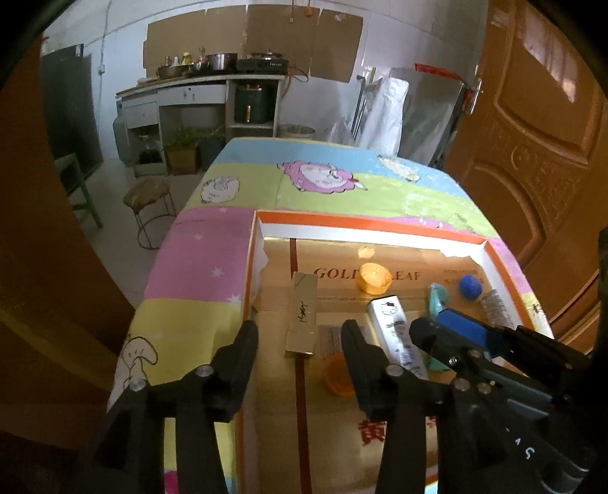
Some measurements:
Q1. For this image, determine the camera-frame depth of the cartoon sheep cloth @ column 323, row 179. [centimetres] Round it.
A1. 33 centimetres

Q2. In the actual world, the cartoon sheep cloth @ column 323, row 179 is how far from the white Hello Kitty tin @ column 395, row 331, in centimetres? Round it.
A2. 25 centimetres

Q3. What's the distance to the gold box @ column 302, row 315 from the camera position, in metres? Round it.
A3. 0.15 metres

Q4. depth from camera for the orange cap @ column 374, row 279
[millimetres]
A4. 192 millimetres

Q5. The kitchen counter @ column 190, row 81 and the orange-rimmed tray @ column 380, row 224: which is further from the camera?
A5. the kitchen counter

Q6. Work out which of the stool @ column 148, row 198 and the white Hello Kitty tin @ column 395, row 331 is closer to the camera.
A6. the white Hello Kitty tin

